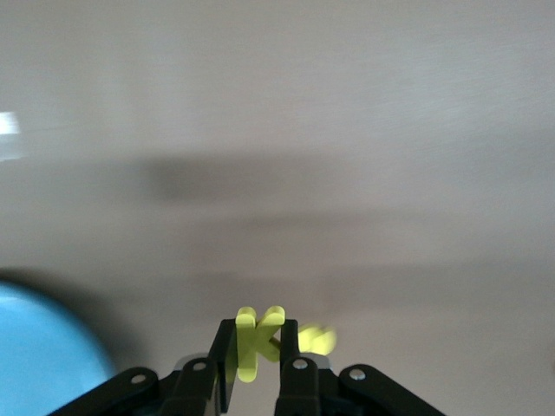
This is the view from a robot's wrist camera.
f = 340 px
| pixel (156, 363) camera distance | 25.1 cm |
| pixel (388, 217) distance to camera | 21.6 cm |
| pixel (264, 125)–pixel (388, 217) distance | 9.8 cm |
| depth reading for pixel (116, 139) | 21.5 cm |
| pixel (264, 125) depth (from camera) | 20.7 cm |
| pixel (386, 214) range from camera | 21.6 cm |
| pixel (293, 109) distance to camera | 20.4 cm |
